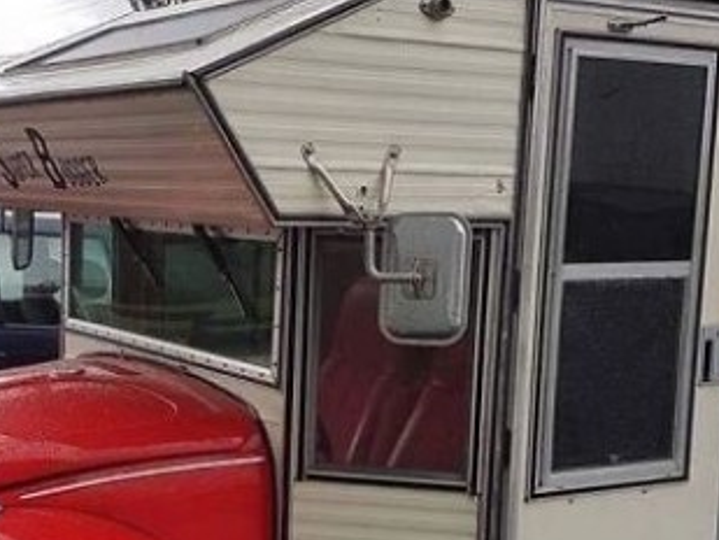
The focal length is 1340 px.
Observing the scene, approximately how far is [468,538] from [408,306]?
806mm

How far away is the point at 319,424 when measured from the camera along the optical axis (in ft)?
12.3

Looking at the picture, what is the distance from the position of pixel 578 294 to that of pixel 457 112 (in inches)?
26.2

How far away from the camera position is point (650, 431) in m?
4.05

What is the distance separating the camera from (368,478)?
12.2ft

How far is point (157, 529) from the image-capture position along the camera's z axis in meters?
3.62

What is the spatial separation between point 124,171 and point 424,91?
869 mm

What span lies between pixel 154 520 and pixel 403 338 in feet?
2.97

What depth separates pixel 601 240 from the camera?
3.90 m

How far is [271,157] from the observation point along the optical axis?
3.26 metres

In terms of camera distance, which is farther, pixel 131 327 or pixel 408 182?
pixel 131 327

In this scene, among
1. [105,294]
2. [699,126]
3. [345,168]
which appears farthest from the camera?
[105,294]

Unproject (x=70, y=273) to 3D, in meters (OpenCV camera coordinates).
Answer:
(-1.13, 0.01, 5.23)

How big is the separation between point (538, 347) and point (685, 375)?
61cm

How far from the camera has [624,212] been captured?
3950mm

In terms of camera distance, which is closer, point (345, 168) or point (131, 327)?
point (345, 168)

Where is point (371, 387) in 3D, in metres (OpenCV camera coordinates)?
(0.03, 0.33, 3.78)

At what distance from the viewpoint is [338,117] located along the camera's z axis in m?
3.38

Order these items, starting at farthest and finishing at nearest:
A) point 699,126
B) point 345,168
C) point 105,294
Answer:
1. point 105,294
2. point 699,126
3. point 345,168

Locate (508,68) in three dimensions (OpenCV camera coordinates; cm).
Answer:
(39, -53, 367)

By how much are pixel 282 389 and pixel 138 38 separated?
1.33 meters

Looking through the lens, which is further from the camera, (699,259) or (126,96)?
(699,259)

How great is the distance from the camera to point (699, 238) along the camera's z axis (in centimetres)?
412
